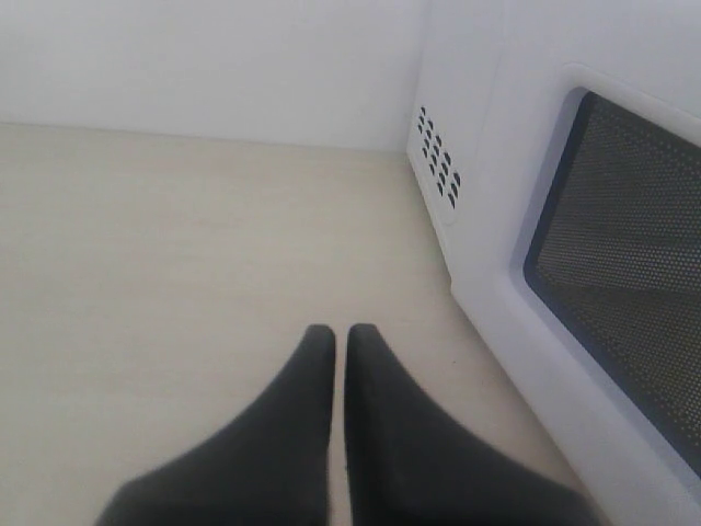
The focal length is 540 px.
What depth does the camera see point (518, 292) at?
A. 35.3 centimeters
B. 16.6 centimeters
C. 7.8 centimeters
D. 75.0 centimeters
A. 35.3 centimeters
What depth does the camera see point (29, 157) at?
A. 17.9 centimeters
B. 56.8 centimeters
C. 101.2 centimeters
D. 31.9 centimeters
B. 56.8 centimeters
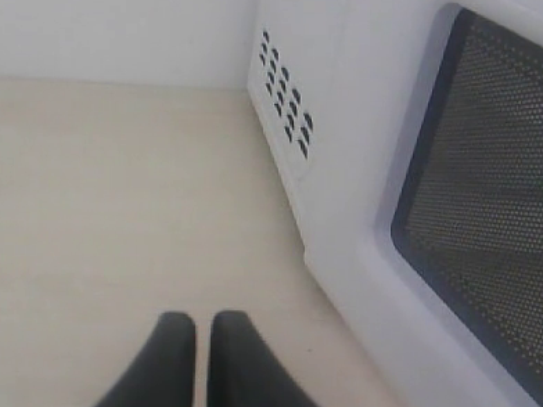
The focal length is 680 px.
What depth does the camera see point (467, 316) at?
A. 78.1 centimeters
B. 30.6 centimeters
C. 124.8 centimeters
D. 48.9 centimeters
B. 30.6 centimeters
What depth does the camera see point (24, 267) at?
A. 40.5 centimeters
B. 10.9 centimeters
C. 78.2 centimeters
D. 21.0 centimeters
A. 40.5 centimeters
